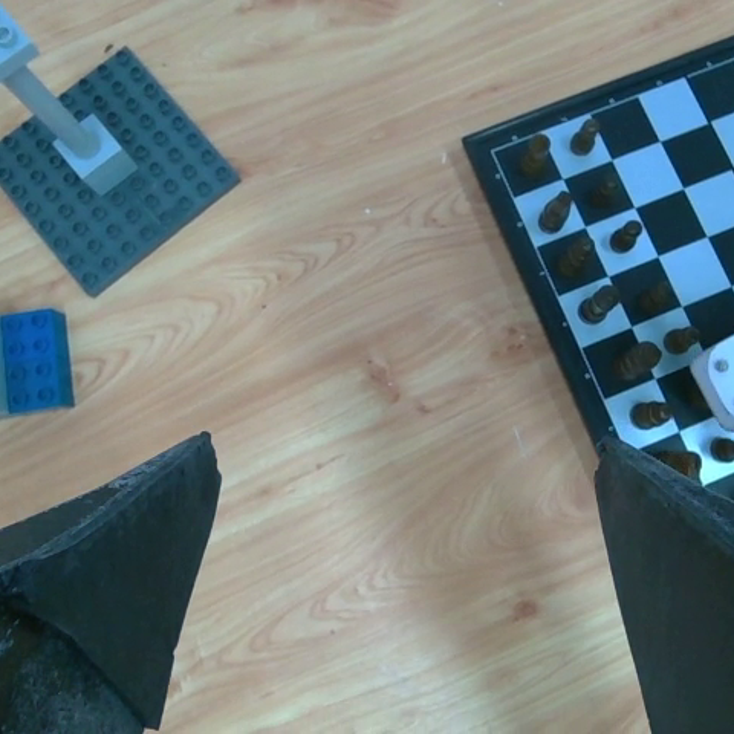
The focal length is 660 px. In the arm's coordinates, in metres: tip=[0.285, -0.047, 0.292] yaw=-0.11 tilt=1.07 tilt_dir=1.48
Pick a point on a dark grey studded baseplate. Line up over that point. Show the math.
Dark grey studded baseplate: at (101, 230)
Where the gripper would land: (422, 480)
Gap right in the picture ≈ -0.215 m
Gap up in the picture ≈ 0.161 m
Picture right, in the arm's axes = (cos(yaw), sin(yaw)) = (cos(-0.11), sin(-0.11)) = (0.994, -0.110)
Picture up, in the arm's axes = (-sin(yaw), cos(yaw)) = (0.110, 0.994)
Move = gap right * picture right + gap up * picture up = -0.215 * (0.994, -0.110) + 0.161 * (0.110, 0.994) = (-0.196, 0.184) m
New position = tip + move = (0.285, -0.047) + (-0.196, 0.184) = (0.089, 0.137) m
Distance to move = sqrt((-0.196)^2 + 0.184^2) = 0.269 m
Lined up before moving (within 0.02 m)? 0.269 >= 0.02, so no
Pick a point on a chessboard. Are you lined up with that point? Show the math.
Chessboard: at (641, 179)
Where the gripper would land: (422, 480)
Gap right in the picture ≈ 0.142 m
Gap up in the picture ≈ 0.195 m
Picture right, in the arm's axes = (cos(yaw), sin(yaw)) = (cos(-0.11), sin(-0.11)) = (0.994, -0.110)
Picture up, in the arm's axes = (-sin(yaw), cos(yaw)) = (0.110, 0.994)
Move = gap right * picture right + gap up * picture up = 0.142 * (0.994, -0.110) + 0.195 * (0.110, 0.994) = (0.163, 0.178) m
New position = tip + move = (0.285, -0.047) + (0.163, 0.178) = (0.448, 0.131) m
Distance to move = sqrt(0.163^2 + 0.178^2) = 0.241 m
Lined up (within 0.02 m)? 0.241 >= 0.02, so no
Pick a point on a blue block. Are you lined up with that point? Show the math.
Blue block: at (37, 358)
Where the gripper would land: (422, 480)
Gap right in the picture ≈ -0.244 m
Gap up in the picture ≈ 0.073 m
Picture right, in the arm's axes = (cos(yaw), sin(yaw)) = (cos(-0.11), sin(-0.11)) = (0.994, -0.110)
Picture up, in the arm's axes = (-sin(yaw), cos(yaw)) = (0.110, 0.994)
Move = gap right * picture right + gap up * picture up = -0.244 * (0.994, -0.110) + 0.073 * (0.110, 0.994) = (-0.235, 0.099) m
New position = tip + move = (0.285, -0.047) + (-0.235, 0.099) = (0.050, 0.052) m
Distance to move = sqrt((-0.235)^2 + 0.099^2) = 0.255 m
Lined up (within 0.02 m)? 0.255 >= 0.02, so no
